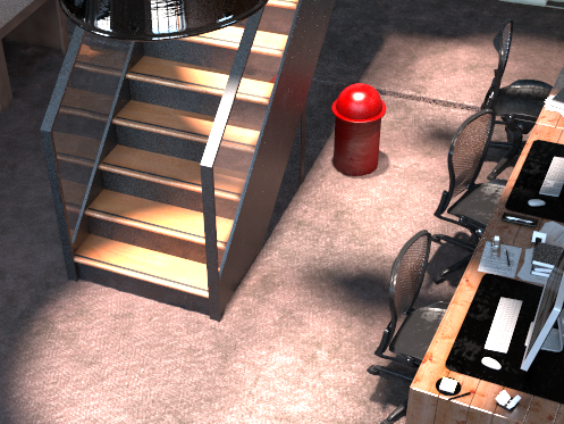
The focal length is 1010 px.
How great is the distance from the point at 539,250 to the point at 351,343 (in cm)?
134

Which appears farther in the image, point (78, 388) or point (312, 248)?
point (312, 248)

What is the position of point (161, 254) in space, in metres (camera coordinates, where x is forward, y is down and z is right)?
(7.06, 0.29, -0.85)

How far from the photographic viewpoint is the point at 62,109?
652 centimetres

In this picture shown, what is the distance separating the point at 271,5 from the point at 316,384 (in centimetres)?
241

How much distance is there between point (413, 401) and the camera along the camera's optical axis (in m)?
5.43

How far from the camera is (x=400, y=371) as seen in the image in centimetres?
634

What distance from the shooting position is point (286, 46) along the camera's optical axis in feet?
22.8

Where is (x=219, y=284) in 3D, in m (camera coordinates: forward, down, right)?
(6.72, 0.49, -0.42)

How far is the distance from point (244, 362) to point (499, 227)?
181 centimetres

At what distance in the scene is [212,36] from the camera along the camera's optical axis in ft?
23.5

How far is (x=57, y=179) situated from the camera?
658 centimetres

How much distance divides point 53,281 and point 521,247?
10.5ft

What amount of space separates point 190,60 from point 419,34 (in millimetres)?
3330

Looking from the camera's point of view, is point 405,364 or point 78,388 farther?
point 78,388

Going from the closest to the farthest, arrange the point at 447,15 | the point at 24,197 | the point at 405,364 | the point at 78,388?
the point at 405,364
the point at 78,388
the point at 24,197
the point at 447,15

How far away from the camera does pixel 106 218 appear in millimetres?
7033

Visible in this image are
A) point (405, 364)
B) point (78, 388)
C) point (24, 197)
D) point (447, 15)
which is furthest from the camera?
point (447, 15)

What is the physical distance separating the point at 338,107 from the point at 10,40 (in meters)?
3.90

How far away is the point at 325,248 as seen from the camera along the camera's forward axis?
7.43 metres

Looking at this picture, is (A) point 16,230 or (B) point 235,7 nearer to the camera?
(B) point 235,7

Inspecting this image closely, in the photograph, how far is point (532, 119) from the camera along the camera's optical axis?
7.82 meters

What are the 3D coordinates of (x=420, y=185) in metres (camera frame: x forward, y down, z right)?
(8.03, -0.20, 1.07)
